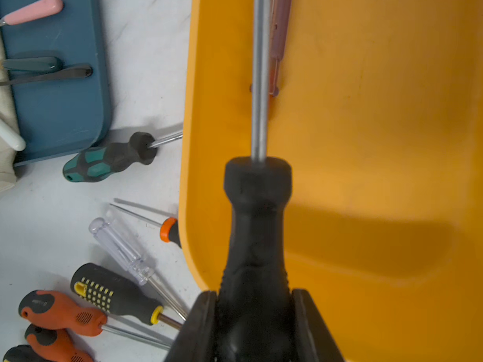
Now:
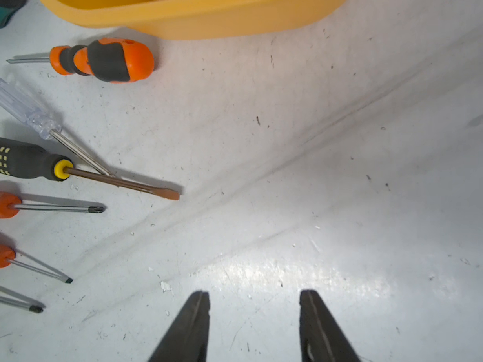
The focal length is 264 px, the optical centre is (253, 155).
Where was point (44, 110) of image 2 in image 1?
[139, 252]
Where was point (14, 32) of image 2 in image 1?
[117, 179]
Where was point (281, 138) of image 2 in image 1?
hidden
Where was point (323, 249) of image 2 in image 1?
out of view
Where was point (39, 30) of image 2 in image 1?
[142, 186]
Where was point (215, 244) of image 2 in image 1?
out of view
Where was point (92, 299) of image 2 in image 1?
out of view
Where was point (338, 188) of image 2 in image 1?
out of view
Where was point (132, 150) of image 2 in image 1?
hidden
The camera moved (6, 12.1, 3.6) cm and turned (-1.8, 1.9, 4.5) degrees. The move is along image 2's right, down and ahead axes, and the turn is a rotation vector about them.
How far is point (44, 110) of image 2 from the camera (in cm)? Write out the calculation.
In image 1: (139, 252)
Lens distortion: small, but non-square pixels can throw off triangulation
Estimated depth ≈ 21.6 cm
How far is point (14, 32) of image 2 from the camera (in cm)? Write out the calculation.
In image 1: (117, 179)
Lens distortion: small, but non-square pixels can throw off triangulation
Estimated depth ≈ 22.1 cm
